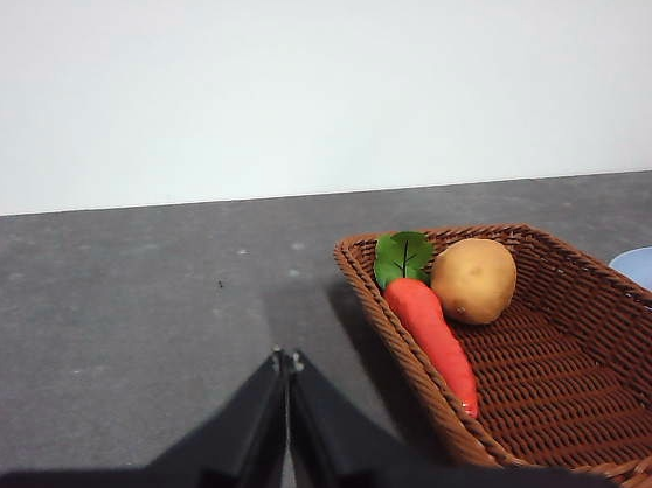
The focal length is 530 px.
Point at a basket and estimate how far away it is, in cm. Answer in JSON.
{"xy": [559, 366], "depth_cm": 36.8}
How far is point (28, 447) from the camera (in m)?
0.321
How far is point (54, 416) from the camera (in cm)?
34.7
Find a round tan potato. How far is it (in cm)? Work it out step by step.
Position in the image: (476, 278)
Opposite edges: (430, 274), (514, 287)
Span in pixels = sqrt((514 - 430)^2 + (287 - 274)^2) = 85 px
Actual span ≈ 6.2 cm
Distance = focal length * actual span / span in pixels = 530 * 6.2 / 85 = 38.7 cm
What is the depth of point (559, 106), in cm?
80.5
